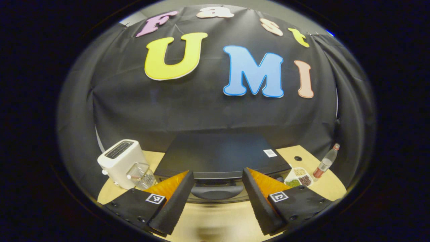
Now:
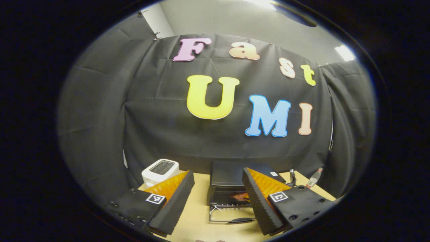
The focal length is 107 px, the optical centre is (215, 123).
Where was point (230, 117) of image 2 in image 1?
[201, 76]
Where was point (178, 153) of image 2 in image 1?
[142, 129]
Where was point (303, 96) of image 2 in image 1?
[297, 55]
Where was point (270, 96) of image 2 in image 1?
[253, 49]
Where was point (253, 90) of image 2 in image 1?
[229, 43]
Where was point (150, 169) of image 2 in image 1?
[106, 154]
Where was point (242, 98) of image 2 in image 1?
[213, 52]
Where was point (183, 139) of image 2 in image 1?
[146, 112]
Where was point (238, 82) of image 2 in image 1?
[205, 35]
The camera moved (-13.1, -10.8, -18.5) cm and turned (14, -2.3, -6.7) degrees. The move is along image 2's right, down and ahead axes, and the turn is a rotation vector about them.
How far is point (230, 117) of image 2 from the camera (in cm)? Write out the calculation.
Same point in image 1: (201, 76)
Lens distortion: too large to triangulate
Depth by eye ≈ 70.1 cm
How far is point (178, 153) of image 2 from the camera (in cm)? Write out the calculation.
Same point in image 1: (142, 129)
Lens distortion: too large to triangulate
Depth by eye ≈ 70.1 cm
